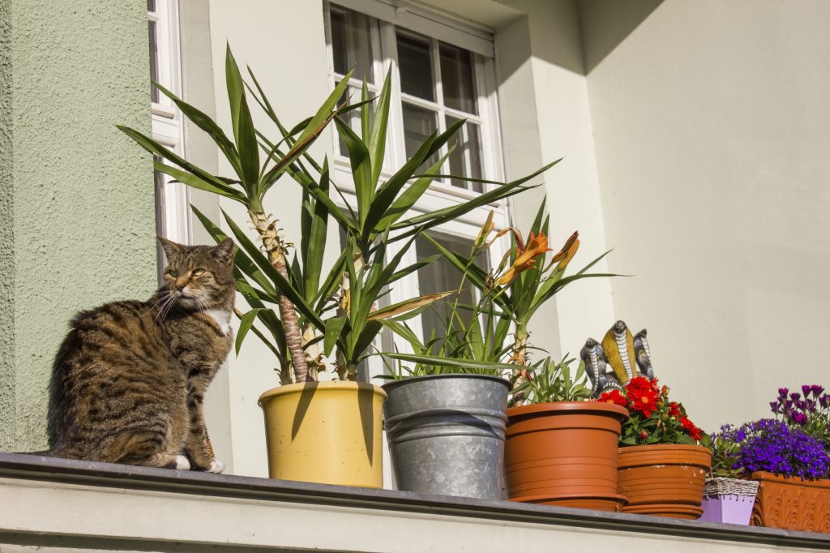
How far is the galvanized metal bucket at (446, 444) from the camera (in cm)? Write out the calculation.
Opposite edges: (385, 433), (505, 433)
True size ≈ 26.7 cm
Size in pixels = 505 − 385 = 120 px
Focal length ≈ 1110 px
Distance = focal length × true size ÷ size in pixels = 1110 × 26.7 ÷ 120 = 247.0 cm
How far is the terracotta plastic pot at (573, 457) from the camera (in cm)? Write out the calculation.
Opposite edges: (504, 456), (618, 456)
True size ≈ 27.4 cm
Size in pixels = 618 − 504 = 114 px
Distance = focal length × true size ÷ size in pixels = 1110 × 27.4 ÷ 114 = 266.8 cm
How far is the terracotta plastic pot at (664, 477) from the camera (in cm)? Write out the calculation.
Opposite edges: (617, 467), (711, 467)
True size ≈ 24.5 cm
Size in pixels = 711 − 617 = 94 px
Distance = focal length × true size ÷ size in pixels = 1110 × 24.5 ÷ 94 = 289.3 cm
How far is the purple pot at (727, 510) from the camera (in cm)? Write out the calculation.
Opposite edges: (701, 506), (752, 511)
True size ≈ 14.4 cm
Size in pixels = √((752 − 701)² + (511 − 506)²) = 51 px
Distance = focal length × true size ÷ size in pixels = 1110 × 14.4 ÷ 51 = 313.4 cm
